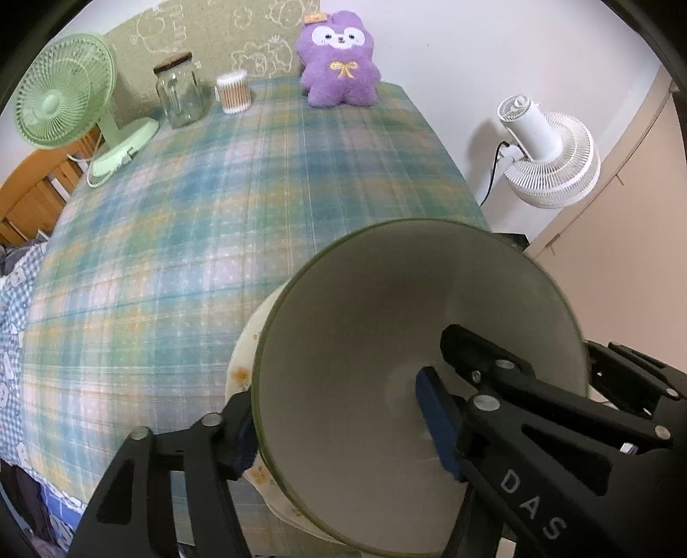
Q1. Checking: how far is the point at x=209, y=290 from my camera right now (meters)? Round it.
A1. 0.22 m.

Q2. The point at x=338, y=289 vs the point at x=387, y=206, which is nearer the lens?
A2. The point at x=338, y=289.

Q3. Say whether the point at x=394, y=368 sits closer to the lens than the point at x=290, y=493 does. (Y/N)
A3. N.

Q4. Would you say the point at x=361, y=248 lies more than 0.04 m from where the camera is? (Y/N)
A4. Y.

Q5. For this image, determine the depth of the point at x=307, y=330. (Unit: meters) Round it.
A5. 0.09 m.

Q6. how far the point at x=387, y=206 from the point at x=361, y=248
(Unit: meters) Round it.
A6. 0.20 m.

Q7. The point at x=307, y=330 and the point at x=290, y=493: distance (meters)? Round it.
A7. 0.05 m.

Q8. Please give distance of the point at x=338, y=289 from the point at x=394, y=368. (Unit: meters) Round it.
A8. 0.05 m.

